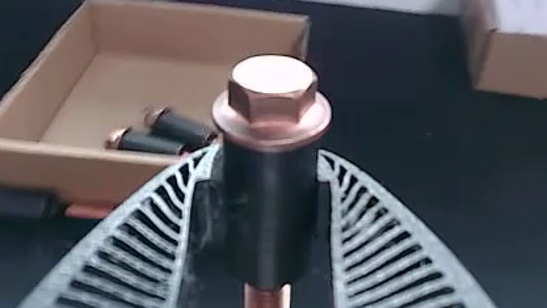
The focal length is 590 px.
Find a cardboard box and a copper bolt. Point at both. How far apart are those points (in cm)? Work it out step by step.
Cardboard box: at (126, 55), depth ≈ 43.2 cm
Copper bolt: at (266, 307), depth ≈ 13.1 cm
Gap in the image plane ≈ 13.8 cm
Depth gap = 43.2 − 13.1 = 30.1 cm
Distance = √(gap in the image plane² + depth gap²) = √(13.8² + 30.1²) = 33.1 cm
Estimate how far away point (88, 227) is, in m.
0.311
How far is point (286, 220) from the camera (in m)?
0.120
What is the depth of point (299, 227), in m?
0.122
